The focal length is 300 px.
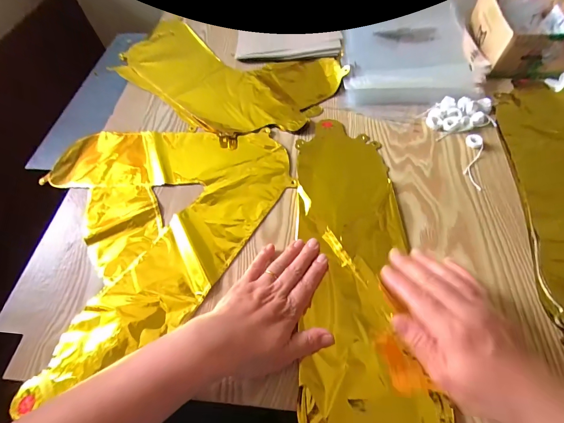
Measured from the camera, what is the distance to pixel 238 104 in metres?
0.51

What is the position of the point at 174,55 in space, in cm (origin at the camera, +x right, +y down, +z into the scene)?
(-22.0, -31.7, 60.2)

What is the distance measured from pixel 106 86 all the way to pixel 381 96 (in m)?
0.57

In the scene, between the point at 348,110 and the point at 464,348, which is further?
the point at 348,110

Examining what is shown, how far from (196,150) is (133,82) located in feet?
0.75

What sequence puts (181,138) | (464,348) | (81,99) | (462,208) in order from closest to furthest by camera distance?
(464,348) → (462,208) → (181,138) → (81,99)

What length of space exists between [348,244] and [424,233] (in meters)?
0.09

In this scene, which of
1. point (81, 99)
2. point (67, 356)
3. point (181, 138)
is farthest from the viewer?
point (81, 99)

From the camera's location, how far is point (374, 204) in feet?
1.24

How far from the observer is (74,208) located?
1.340 feet

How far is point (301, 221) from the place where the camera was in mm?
374

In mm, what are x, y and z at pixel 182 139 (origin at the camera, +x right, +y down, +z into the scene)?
(-158, -115, 471)

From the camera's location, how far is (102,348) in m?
0.30

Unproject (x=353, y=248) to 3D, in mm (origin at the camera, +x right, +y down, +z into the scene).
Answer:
(85, 44, 349)

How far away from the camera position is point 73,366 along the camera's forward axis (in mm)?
299

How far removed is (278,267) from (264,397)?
0.407ft

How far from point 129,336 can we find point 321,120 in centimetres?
39.1

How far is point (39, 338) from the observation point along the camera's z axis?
328mm

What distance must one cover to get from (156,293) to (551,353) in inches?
16.06

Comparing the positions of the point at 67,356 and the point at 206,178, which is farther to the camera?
the point at 206,178

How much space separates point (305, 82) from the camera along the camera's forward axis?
0.52 meters

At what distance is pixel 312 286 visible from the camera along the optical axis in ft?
1.03

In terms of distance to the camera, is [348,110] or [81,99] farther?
[81,99]
